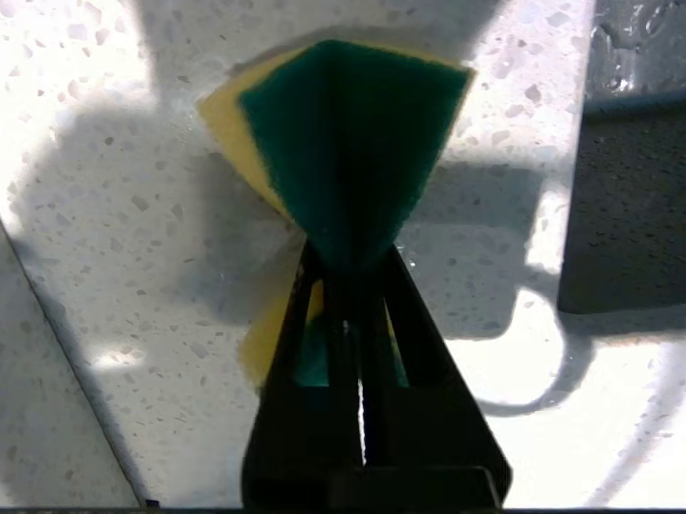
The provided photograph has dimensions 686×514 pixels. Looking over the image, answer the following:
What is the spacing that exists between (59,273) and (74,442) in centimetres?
5.9

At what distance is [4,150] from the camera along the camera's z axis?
0.418 feet

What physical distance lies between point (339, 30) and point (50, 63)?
0.077 meters

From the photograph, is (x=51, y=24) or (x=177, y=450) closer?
(x=51, y=24)

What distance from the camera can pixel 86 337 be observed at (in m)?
0.156

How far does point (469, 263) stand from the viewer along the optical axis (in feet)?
0.465

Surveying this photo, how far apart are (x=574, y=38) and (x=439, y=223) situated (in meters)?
0.055

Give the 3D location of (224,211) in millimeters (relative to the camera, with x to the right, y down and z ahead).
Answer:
(-35, -13, 137)

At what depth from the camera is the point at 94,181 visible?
0.134 meters

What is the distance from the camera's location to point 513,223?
0.137 metres

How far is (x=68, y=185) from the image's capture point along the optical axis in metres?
0.134

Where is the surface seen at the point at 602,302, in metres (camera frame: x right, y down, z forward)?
(0.083, 0.015, 0.157)

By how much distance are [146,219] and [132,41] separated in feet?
0.164

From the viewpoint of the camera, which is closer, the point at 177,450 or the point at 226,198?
the point at 226,198

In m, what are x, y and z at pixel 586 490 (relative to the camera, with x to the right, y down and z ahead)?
(0.094, 0.091, 0.187)

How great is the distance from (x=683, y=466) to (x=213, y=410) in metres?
0.177

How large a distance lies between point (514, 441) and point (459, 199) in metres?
0.098

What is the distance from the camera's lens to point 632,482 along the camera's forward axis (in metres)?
0.186

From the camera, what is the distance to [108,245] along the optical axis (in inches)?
5.65

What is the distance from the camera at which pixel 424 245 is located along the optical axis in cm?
13.9

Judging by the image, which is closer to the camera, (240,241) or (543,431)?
(240,241)
